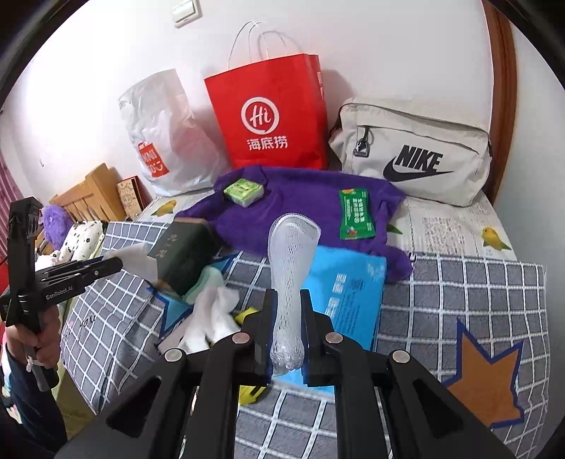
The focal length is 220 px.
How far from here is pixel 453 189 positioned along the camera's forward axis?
12.64 inches

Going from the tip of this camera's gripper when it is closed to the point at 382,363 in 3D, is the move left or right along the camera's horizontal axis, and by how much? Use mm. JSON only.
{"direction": "right", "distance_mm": 35}

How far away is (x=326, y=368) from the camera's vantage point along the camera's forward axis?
68mm

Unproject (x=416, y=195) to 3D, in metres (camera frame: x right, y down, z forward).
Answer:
(0.255, -0.088, 0.367)

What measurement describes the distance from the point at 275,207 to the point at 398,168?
245mm

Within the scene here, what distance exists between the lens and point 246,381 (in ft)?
0.218

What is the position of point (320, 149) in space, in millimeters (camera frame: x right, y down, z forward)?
(71, -192, 429)

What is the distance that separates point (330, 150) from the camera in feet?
1.583

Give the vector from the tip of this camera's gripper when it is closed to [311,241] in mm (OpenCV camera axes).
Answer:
(15, -35, 11)

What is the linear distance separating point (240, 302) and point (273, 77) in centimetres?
39.8

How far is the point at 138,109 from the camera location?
0.335 metres

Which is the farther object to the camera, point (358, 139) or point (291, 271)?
point (358, 139)

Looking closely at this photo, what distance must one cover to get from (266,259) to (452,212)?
0.363 meters

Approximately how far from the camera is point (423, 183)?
1.120ft

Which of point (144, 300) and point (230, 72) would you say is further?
point (230, 72)

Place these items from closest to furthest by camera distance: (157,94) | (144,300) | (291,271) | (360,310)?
(291,271) < (360,310) < (144,300) < (157,94)

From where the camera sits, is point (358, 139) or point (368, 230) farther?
point (358, 139)

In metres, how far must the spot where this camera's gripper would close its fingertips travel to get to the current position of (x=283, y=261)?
0.024

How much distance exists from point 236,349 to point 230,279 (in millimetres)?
246

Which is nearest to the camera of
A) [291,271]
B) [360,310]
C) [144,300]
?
[291,271]

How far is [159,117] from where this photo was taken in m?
0.365

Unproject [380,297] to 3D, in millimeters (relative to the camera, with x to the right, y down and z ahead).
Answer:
(92, 56, 194)

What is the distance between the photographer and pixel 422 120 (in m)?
0.308

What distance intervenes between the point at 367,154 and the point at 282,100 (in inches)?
7.69

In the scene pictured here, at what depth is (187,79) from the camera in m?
0.449

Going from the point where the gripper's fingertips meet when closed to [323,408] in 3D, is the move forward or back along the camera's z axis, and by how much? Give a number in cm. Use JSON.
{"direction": "forward", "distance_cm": 3.9}

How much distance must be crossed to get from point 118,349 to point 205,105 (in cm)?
61.8
